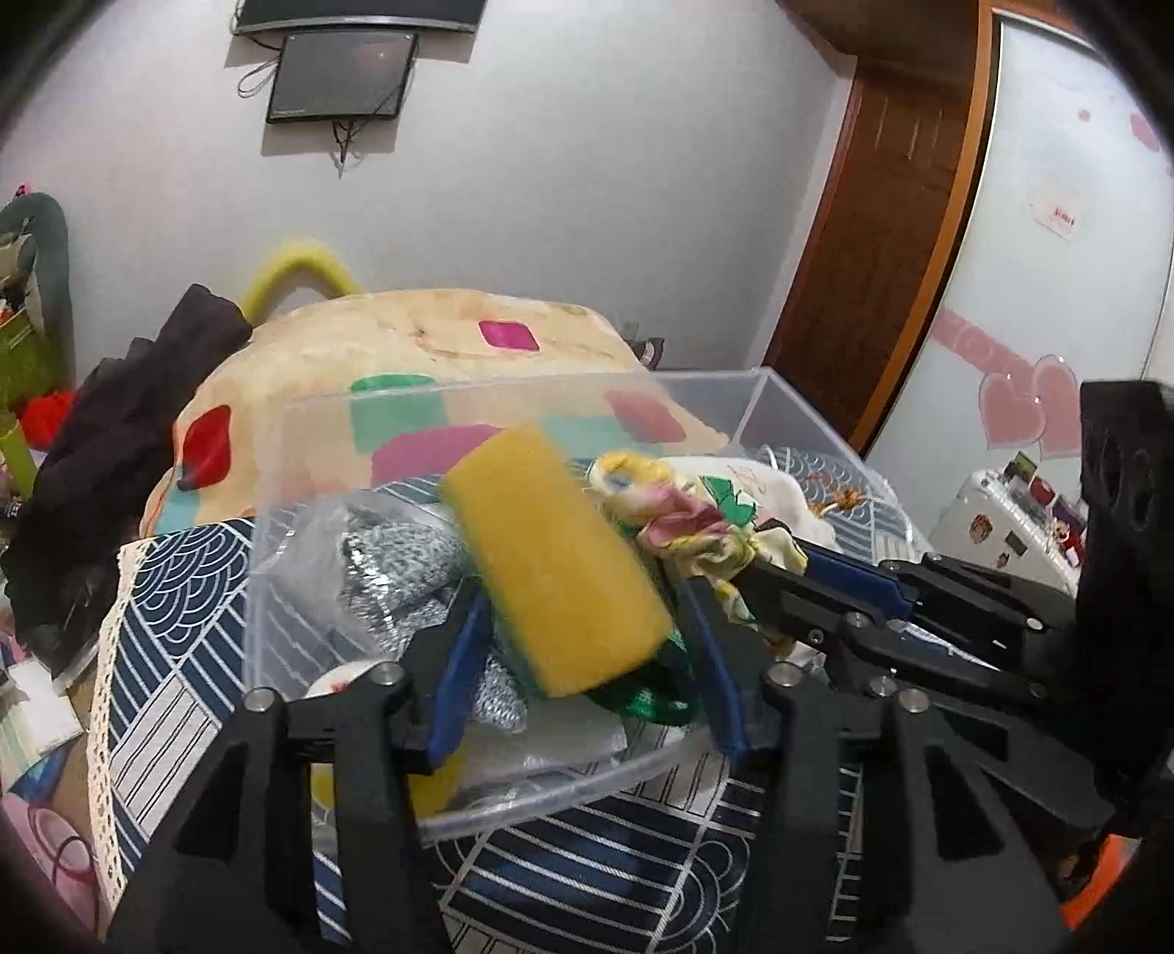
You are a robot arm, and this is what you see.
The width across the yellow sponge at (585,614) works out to 1.3 inches.
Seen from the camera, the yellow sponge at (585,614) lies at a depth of 3.8 inches.
